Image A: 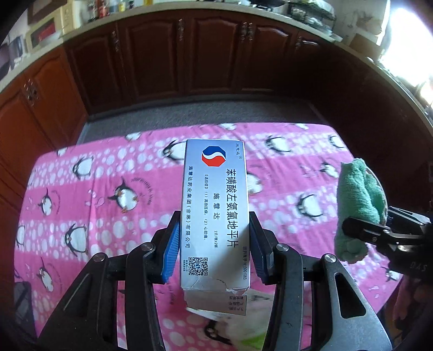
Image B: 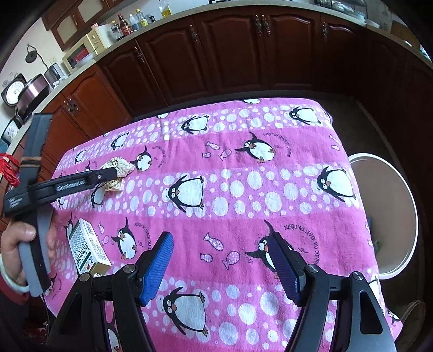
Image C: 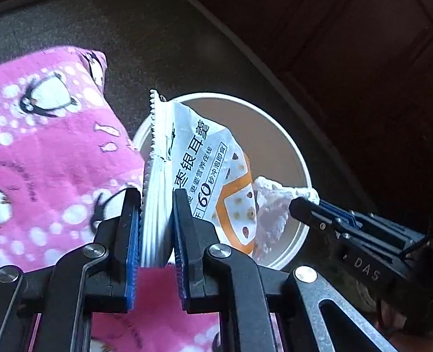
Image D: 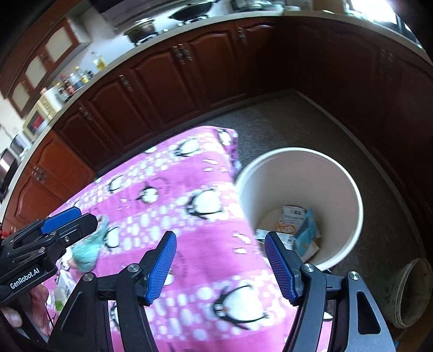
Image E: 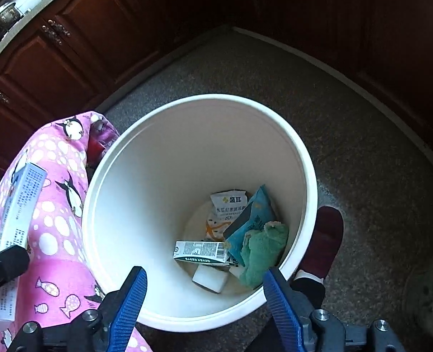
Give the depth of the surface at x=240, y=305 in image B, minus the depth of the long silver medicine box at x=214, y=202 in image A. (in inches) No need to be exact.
1 in
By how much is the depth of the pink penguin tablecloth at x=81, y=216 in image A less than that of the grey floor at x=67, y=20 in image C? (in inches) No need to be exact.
28 in
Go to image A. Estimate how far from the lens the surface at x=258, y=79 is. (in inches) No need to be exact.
44 in
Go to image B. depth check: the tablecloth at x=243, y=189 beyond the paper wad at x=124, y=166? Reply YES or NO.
NO
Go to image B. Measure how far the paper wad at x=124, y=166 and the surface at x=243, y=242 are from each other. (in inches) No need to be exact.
8 in
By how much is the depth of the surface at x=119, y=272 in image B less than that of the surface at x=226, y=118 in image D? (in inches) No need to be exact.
46 in
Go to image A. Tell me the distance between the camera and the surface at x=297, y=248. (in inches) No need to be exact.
8 in
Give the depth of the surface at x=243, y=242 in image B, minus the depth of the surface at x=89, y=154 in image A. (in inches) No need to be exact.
-4 in
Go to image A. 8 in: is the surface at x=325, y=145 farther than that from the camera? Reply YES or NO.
YES
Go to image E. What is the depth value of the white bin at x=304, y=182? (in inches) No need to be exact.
7 in
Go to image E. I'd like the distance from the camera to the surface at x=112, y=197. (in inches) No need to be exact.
11 in
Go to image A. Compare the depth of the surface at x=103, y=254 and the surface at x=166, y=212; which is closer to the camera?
the surface at x=103, y=254
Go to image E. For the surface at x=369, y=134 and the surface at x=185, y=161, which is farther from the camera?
the surface at x=369, y=134
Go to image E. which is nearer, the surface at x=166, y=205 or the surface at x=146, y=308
the surface at x=146, y=308
